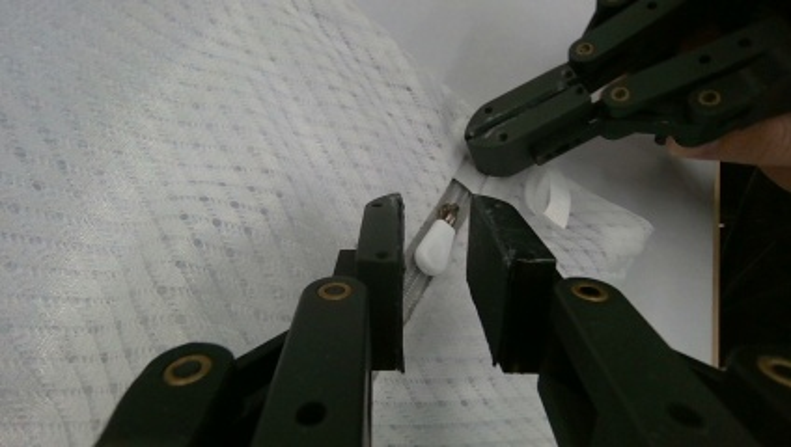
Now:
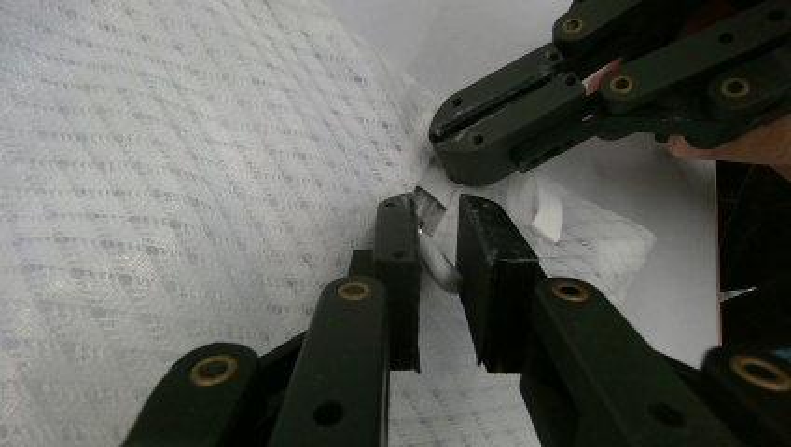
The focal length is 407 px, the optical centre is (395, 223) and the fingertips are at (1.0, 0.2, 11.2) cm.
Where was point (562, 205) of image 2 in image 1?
[571, 198]
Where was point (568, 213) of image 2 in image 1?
[576, 204]
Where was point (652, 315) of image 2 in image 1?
[650, 296]
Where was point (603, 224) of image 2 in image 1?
[609, 214]
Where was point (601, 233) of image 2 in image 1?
[607, 221]
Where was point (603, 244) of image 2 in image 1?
[608, 230]
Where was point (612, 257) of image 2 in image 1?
[616, 241]
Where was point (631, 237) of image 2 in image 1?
[632, 226]
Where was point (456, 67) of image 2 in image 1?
[486, 81]
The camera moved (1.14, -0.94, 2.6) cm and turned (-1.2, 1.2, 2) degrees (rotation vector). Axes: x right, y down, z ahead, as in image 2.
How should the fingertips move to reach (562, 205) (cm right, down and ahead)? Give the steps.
Match in image 1: (571, 198)
Lens distortion: small
With the camera's turn undone = (571, 198) rotated by (1.2, -1.2, -2) degrees = (560, 184)
Parallax in y = 184 - 205 = -21 px
Pixels from centre = 184 - 223 = -39 px
Depth = (focal length * move down - pixels from centre * move ahead) / parallax = (407 * (-0.94) - (-39) * 2.6) / (-21) = (-382.58 - (-101.4)) / (-21) = -281.18 / (-21) = 13.4 cm
Right of the camera = (x - centre x) * depth / focal length = (562 - 395) * 13.4 / 407 = 5.5 cm
Down from the camera = (y - centre y) * depth / focal length = (205 - 223) * 13.4 / 407 = -0.6 cm
Offset = (right, down, depth) - fingertips = (5.5, -0.6, 13.4) - (1.0, 0.2, 11.2) = (4.5, -0.8, 2.2) cm
Is that point where the fingertips would close? no
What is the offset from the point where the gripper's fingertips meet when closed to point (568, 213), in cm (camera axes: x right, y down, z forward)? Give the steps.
Match in image 1: (576, 204)
Lens distortion: small
With the camera's turn undone = (576, 204) rotated by (1.2, -1.2, -2) degrees = (565, 190)
Parallax in y = 190 - 213 = -23 px
Pixels from centre = 190 - 223 = -33 px
Depth = (focal length * move down - pixels from centre * move ahead) / parallax = (407 * (-0.94) - (-33) * 2.6) / (-23) = (-382.58 - (-85.8)) / (-23) = -296.78 / (-23) = 12.9 cm
Right of the camera = (x - centre x) * depth / focal length = (568 - 395) * 12.9 / 407 = 5.5 cm
Down from the camera = (y - centre y) * depth / focal length = (213 - 223) * 12.9 / 407 = -0.3 cm
Offset = (right, down, depth) - fingertips = (5.5, -0.3, 12.9) - (1.0, 0.2, 11.2) = (4.5, -0.5, 1.7) cm
Is that point where the fingertips would close? no
